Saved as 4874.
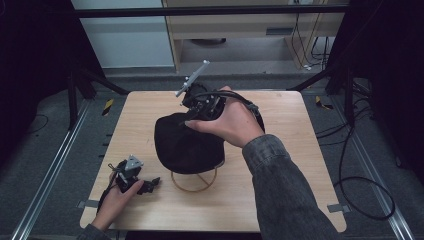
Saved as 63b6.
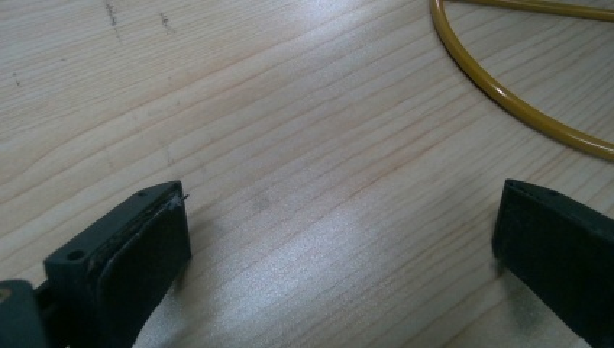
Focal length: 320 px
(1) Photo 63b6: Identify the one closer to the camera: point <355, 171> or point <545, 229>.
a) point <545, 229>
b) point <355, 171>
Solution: a
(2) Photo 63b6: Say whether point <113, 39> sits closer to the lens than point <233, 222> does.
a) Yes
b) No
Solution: b
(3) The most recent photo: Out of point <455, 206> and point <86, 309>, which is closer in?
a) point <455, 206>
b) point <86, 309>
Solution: b
